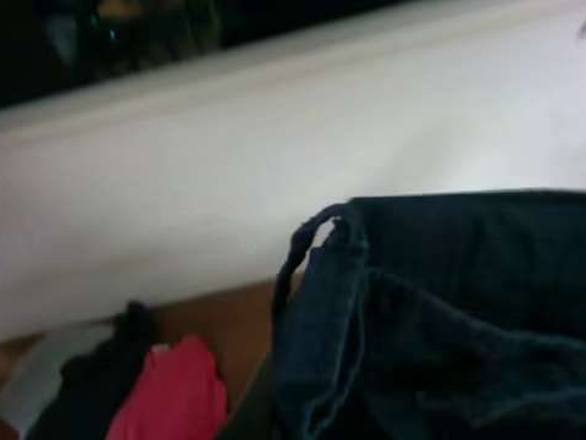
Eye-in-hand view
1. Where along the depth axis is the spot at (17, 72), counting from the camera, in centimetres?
48.6 centimetres
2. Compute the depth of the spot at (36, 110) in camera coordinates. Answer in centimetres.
47.8 centimetres
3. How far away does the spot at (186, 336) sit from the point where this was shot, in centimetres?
67.9 centimetres
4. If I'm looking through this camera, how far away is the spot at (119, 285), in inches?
27.3 inches
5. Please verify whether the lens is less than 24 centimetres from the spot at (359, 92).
Nope
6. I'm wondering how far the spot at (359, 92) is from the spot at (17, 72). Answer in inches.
16.4 inches
